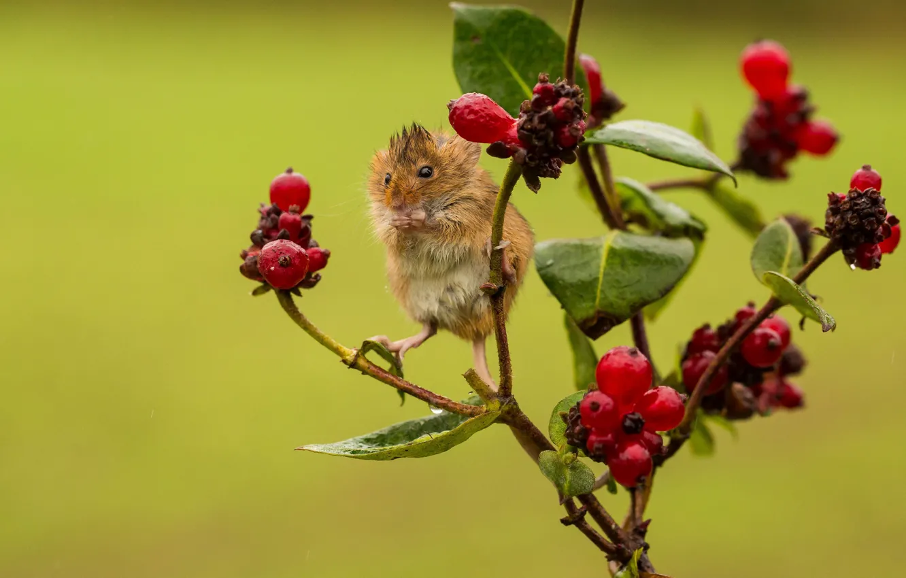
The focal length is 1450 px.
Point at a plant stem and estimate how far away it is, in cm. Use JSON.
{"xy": [499, 278], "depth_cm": 28.7}
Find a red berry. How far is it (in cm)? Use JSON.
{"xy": [479, 119], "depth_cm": 27.8}
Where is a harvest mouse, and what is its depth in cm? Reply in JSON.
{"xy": [442, 236], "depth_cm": 35.9}
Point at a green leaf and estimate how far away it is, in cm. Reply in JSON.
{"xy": [411, 436], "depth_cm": 31.9}
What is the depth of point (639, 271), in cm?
33.4
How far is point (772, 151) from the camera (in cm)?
46.7
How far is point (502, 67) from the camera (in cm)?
35.4
